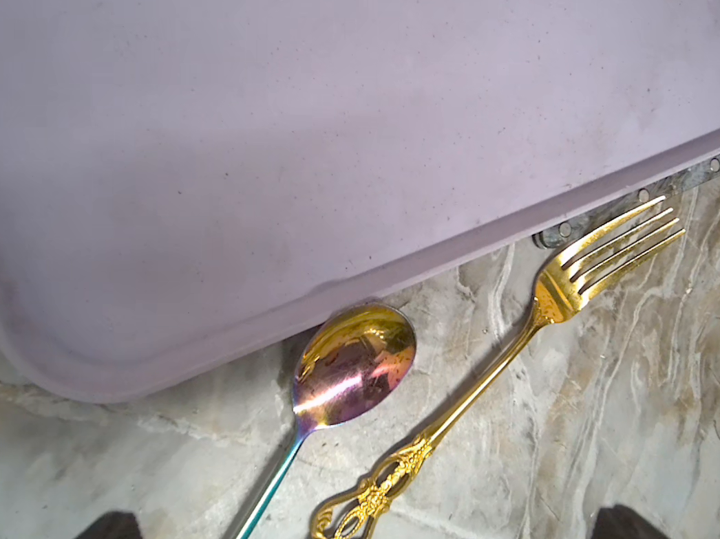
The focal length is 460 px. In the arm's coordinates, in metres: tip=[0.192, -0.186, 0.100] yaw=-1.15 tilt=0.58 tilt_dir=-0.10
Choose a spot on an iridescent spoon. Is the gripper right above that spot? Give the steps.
Iridescent spoon: at (357, 359)
Where the gripper would land: (304, 417)
Gap right in the image: about 0.018 m
Gap up in the image: about 0.020 m
Image right, in the arm's axes = (cos(yaw), sin(yaw)) = (cos(-1.15), sin(-1.15)) = (0.408, -0.913)
Image up, in the arm's axes = (-sin(yaw), cos(yaw)) = (0.913, 0.408)
Move = gap right * image right + gap up * image up = 0.018 * (0.408, -0.913) + 0.020 * (0.913, 0.408) = (0.026, -0.008) m
New position = tip + move = (0.192, -0.186) + (0.026, -0.008) = (0.218, -0.194) m
Distance to move = sqrt(0.026^2 + (-0.008)^2) = 0.027 m
Lined up (within 0.02 m)? 0.027 >= 0.02, so no
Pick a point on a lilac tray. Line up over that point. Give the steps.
Lilac tray: at (261, 72)
Where the gripper would land: (304, 417)
Gap right in the image: about -0.015 m
Gap up in the image: about 0.120 m
Image right, in the arm's axes = (cos(yaw), sin(yaw)) = (cos(-1.15), sin(-1.15)) = (0.408, -0.913)
Image up, in the arm's axes = (-sin(yaw), cos(yaw)) = (0.913, 0.408)
Move = gap right * image right + gap up * image up = -0.015 * (0.408, -0.913) + 0.120 * (0.913, 0.408) = (0.103, 0.063) m
New position = tip + move = (0.192, -0.186) + (0.103, 0.063) = (0.295, -0.123) m
Distance to move = sqrt(0.103^2 + 0.063^2) = 0.121 m
Lined up before moving (within 0.02 m)? 0.121 >= 0.02, so no
